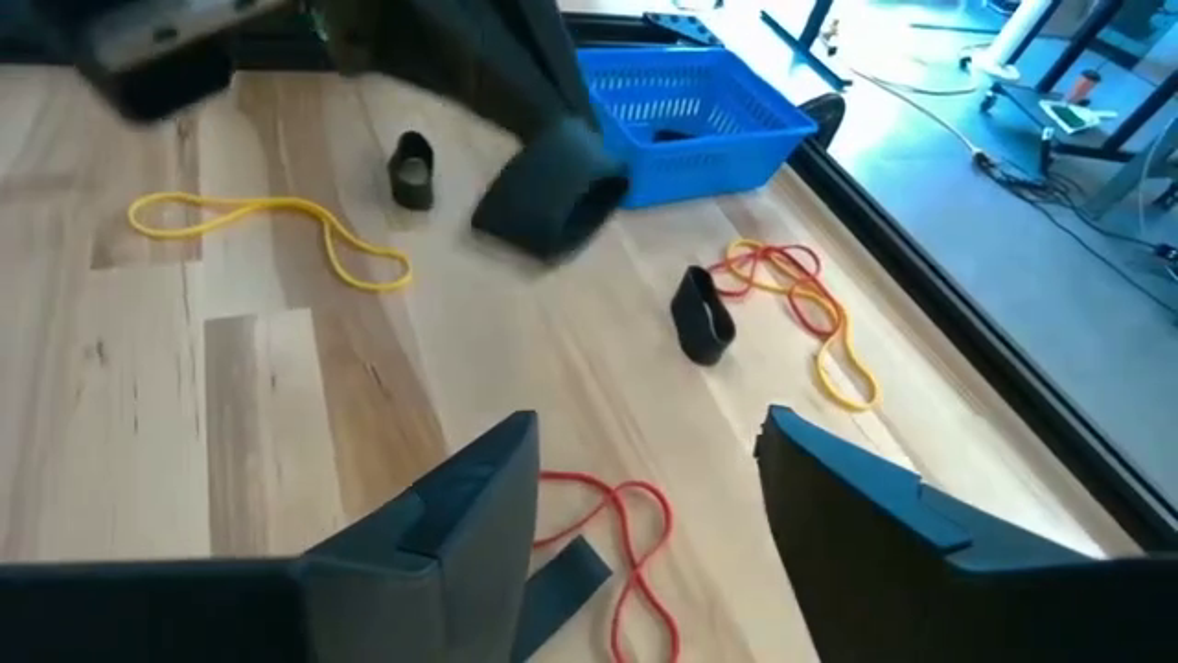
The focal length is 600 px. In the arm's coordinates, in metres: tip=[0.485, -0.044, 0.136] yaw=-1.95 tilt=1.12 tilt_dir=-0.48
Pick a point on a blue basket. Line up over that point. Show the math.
Blue basket: at (718, 107)
Going straight down, the gripper lands at: (552, 639)
Error right in the picture ≈ 0.106 m
Error up in the picture ≈ 0.392 m
Picture right, in the arm's axes = (cos(yaw), sin(yaw)) = (cos(-1.95), sin(-1.95)) = (-0.370, -0.929)
Picture up, in the arm's axes = (-sin(yaw), cos(yaw)) = (0.929, -0.370)
Move = error right * picture right + error up * picture up = 0.106 * (-0.370, -0.929) + 0.392 * (0.929, -0.370) = (0.325, -0.244) m
Goal = tip + move = (0.485, -0.044) + (0.325, -0.244) = (0.810, -0.288) m
Distance to move = sqrt(0.325^2 + (-0.244)^2) = 0.406 m
Lined up already (within 0.02 m)? 0.406 >= 0.02, so no
